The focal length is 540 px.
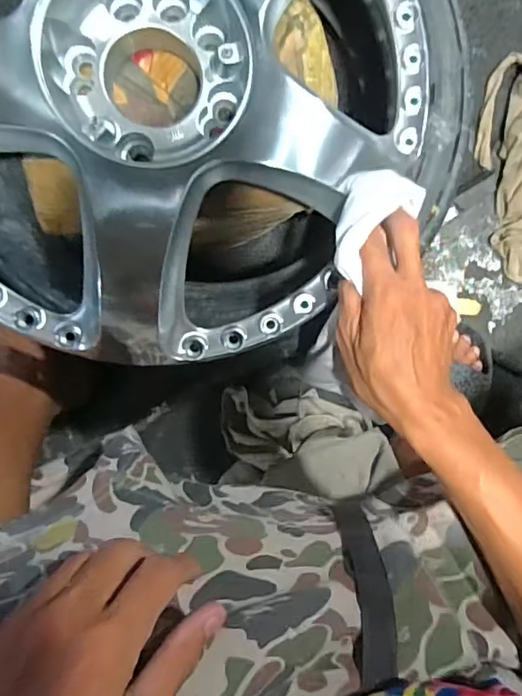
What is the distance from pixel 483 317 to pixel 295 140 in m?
0.339

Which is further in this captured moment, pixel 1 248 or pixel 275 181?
pixel 1 248

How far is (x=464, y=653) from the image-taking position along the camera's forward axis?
1.106 ft

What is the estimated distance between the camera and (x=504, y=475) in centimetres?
35.0

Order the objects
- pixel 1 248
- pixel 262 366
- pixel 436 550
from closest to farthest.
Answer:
pixel 436 550, pixel 1 248, pixel 262 366

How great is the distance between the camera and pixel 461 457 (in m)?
0.352

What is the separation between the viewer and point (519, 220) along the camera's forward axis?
653 millimetres

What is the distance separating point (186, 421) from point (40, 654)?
0.472 metres

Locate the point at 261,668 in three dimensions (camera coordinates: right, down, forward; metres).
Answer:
(0.002, 0.175, 0.291)

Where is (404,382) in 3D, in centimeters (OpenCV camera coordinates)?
(10.3, 2.4, 37.2)

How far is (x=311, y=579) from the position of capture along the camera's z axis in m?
0.354

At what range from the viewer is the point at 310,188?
1.351 ft

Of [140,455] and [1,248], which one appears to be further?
[1,248]

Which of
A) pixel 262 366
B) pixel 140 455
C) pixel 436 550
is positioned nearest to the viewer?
pixel 436 550

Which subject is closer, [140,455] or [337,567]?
[337,567]

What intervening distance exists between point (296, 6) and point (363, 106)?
190 mm

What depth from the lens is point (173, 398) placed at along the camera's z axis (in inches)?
27.04

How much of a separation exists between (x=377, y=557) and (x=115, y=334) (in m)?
0.295

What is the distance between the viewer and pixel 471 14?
65.2 centimetres

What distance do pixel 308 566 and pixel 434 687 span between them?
106 mm

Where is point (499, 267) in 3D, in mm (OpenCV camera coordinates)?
(310, -103, 671)

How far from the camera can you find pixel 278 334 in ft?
1.477

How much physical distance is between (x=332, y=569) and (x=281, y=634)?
0.069m
